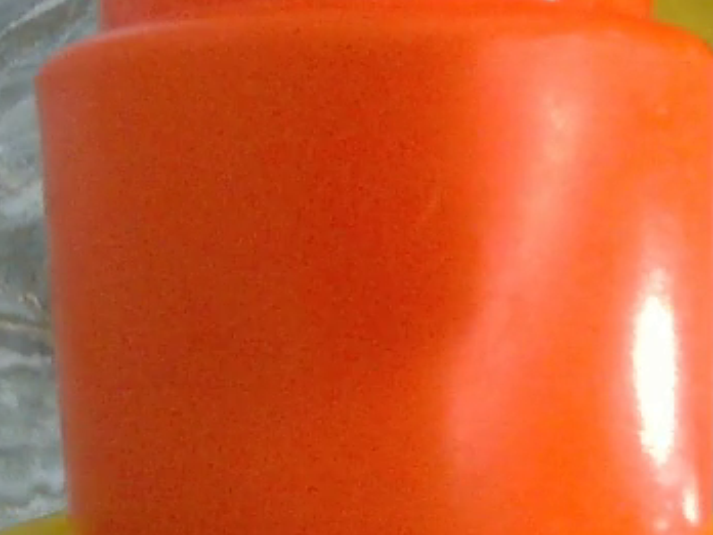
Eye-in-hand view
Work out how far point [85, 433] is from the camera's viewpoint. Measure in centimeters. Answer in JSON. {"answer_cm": 6.0}
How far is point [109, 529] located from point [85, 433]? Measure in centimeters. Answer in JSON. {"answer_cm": 0.7}
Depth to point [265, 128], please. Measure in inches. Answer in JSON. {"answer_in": 1.9}
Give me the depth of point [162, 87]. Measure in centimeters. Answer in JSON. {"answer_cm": 5.1}
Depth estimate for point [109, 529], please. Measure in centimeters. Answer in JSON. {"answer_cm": 5.8}
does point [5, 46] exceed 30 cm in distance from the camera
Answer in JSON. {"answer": true}
